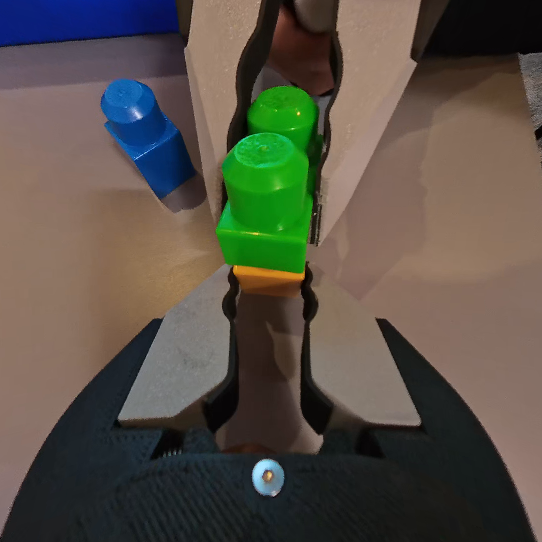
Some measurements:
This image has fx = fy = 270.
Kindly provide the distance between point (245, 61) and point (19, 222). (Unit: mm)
About 179 millimeters

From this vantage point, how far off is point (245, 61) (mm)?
About 100 millimeters

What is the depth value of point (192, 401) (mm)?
About 65 millimeters

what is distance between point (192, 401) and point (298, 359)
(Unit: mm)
About 100 millimeters

